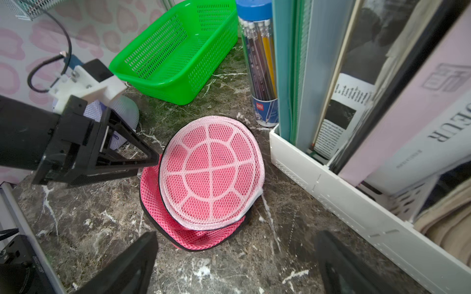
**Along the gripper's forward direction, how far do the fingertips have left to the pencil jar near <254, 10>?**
Close to 16.8cm.

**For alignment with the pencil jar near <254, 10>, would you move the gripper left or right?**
Right, no doubt.

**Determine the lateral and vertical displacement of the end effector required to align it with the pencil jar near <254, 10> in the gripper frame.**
It's 2.1cm right and 13.4cm up in the gripper's frame.

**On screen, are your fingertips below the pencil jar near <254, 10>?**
Yes.

